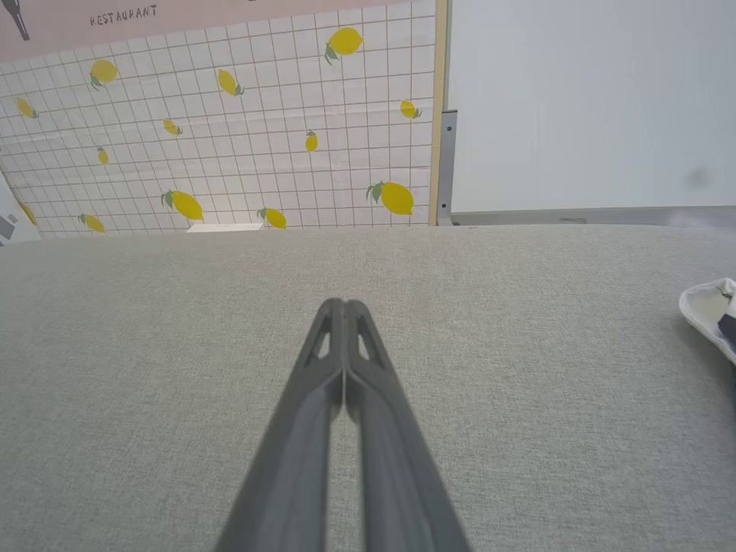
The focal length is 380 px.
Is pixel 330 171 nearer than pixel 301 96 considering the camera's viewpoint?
No

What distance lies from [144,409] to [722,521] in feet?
1.12

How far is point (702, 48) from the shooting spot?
0.92 metres

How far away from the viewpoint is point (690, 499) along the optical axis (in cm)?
20.5

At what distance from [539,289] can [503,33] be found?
840 mm

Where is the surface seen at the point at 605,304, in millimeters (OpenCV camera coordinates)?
(198, 24, 335)

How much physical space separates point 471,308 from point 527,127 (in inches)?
34.70

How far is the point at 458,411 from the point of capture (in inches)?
9.74

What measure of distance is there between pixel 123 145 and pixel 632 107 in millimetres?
1314

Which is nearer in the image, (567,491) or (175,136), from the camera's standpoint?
(567,491)

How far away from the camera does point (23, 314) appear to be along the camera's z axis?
1.174 feet

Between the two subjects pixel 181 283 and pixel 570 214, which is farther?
pixel 570 214

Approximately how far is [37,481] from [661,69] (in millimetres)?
1322

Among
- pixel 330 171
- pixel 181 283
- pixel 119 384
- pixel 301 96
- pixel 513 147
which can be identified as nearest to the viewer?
pixel 119 384

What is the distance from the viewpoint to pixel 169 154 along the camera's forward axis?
0.95 m

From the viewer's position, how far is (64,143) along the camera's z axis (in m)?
0.95

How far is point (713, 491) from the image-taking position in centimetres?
20.9

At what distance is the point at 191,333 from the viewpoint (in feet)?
1.04

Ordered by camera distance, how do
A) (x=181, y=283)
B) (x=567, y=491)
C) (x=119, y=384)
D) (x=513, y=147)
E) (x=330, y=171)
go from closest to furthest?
(x=567, y=491)
(x=119, y=384)
(x=181, y=283)
(x=330, y=171)
(x=513, y=147)

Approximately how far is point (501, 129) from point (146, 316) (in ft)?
3.26

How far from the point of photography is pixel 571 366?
276mm

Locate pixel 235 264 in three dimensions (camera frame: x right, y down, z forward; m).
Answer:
(-0.148, -0.013, 0.416)

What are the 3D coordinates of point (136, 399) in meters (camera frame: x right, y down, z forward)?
(-0.169, 0.091, 0.263)
